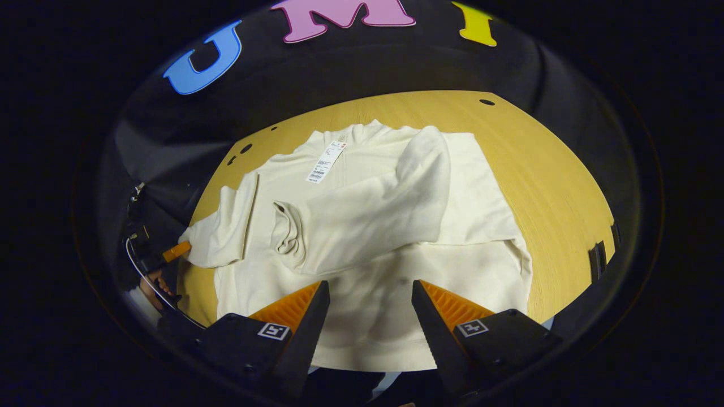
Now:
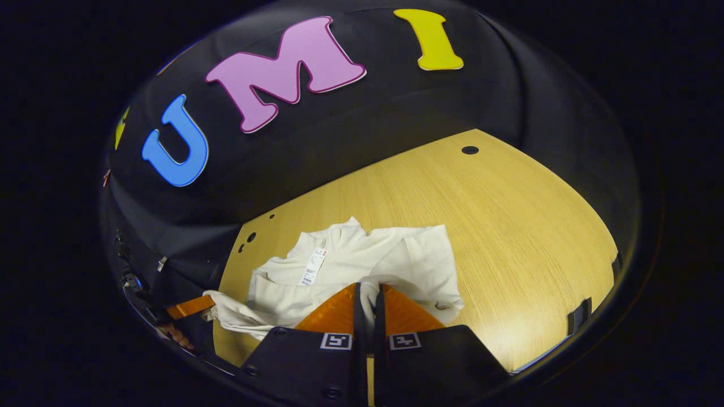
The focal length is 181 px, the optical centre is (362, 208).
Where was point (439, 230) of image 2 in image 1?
[468, 135]
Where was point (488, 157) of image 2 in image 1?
[503, 111]
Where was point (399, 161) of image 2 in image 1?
[420, 97]
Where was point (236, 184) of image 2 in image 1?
[248, 92]
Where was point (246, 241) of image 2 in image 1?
[239, 152]
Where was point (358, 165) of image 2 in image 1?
[380, 92]
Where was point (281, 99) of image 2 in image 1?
[334, 23]
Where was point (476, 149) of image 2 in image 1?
[492, 103]
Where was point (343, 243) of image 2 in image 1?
[367, 137]
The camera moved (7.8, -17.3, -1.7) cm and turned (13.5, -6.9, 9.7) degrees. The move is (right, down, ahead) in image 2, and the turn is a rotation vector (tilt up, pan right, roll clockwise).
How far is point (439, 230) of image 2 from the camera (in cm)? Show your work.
Same point in image 1: (468, 135)
Lens distortion: too large to triangulate
Depth by eye: about 31.5 cm
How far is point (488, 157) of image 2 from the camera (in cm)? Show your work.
Same point in image 1: (503, 111)
Lens distortion: too large to triangulate
Depth by eye: about 42.4 cm
